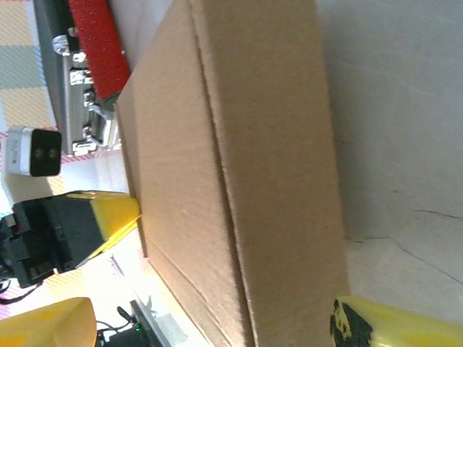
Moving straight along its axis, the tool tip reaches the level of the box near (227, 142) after 0.020 metres.
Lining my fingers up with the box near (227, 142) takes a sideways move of 0.004 metres right.
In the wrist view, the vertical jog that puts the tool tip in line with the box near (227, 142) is 0.045 metres up.
